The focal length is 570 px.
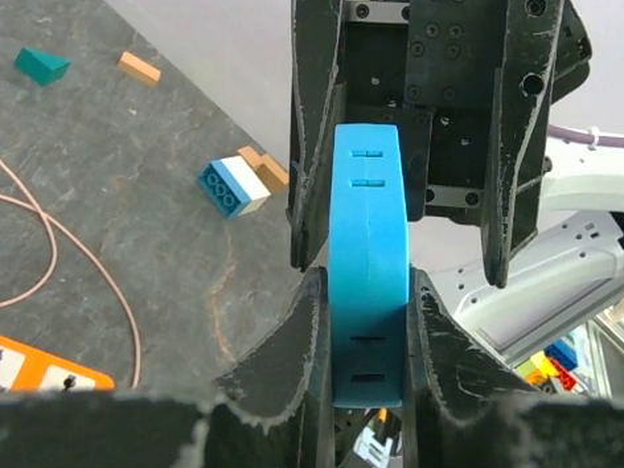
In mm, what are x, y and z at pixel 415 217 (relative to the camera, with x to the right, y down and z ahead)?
(46, -7, 250)

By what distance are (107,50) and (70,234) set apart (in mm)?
312

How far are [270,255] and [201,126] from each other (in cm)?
21.0

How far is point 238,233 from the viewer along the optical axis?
2.243 feet

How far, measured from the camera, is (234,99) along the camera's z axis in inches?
33.90

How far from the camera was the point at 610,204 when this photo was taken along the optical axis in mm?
435

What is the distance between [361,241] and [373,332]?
0.061 ft

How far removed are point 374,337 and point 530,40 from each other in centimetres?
14.6

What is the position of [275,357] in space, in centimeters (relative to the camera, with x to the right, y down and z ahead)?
(-0.5, 1.9, 9.1)

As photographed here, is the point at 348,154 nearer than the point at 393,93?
Yes

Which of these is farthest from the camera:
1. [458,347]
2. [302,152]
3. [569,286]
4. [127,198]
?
[127,198]

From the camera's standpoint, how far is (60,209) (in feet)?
1.798

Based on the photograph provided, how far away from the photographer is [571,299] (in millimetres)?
808

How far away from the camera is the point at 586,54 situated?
296 mm

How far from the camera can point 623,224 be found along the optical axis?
0.487 m

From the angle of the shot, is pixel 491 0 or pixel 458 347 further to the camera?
pixel 491 0

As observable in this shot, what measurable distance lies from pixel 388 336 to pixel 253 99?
774mm

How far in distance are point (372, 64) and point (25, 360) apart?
31.8cm

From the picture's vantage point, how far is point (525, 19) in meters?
0.206

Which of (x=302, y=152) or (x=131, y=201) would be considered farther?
(x=131, y=201)

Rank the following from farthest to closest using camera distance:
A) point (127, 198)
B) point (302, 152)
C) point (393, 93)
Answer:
point (127, 198) → point (393, 93) → point (302, 152)

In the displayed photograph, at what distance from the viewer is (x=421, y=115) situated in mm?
238

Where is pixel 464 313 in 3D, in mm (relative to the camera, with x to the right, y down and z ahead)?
(143, 74, 522)
